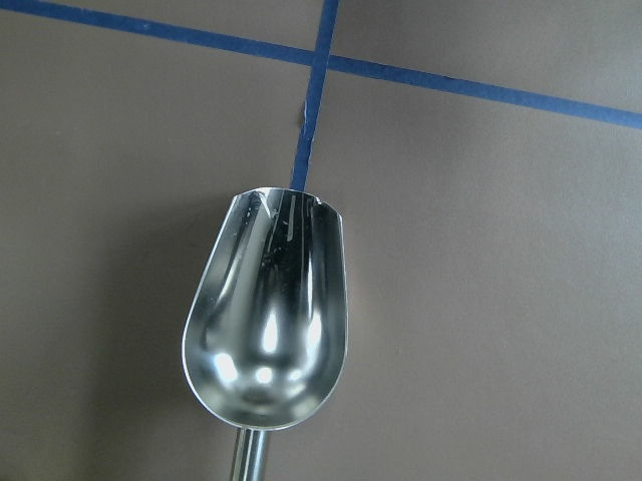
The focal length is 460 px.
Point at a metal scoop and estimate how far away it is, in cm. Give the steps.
Location: (266, 320)
Edges: (184, 334), (346, 334)
Size in pixels = 346 - 184 = 162 px
True size ~ 9.9 cm
Depth = focal length * true size / size in pixels = 460 * 9.9 / 162 = 28.1 cm
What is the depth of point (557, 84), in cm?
32.1
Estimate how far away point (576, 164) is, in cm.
32.4
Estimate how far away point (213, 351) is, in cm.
28.2
